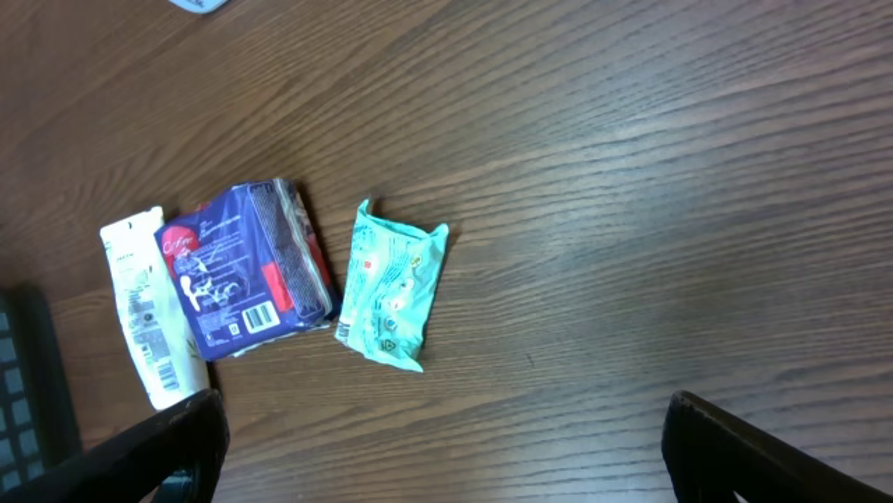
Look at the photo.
* **left or right the teal packet at pixel (398, 252):** left
* **Euclidean distance to the white Pantene tube at pixel (172, 369) from fingertips:** 42 centimetres
* **the teal packet at pixel (398, 252) distance from lens:** 32 centimetres
